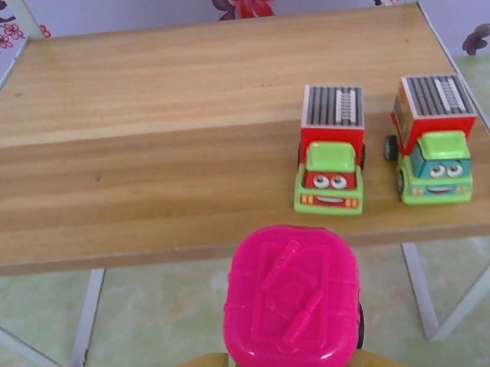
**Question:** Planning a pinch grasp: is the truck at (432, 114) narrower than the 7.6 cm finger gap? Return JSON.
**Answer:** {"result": true}

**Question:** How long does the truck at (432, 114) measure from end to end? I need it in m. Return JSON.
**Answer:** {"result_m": 0.057}

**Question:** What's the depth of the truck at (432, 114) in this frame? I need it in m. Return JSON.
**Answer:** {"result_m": 0.158}

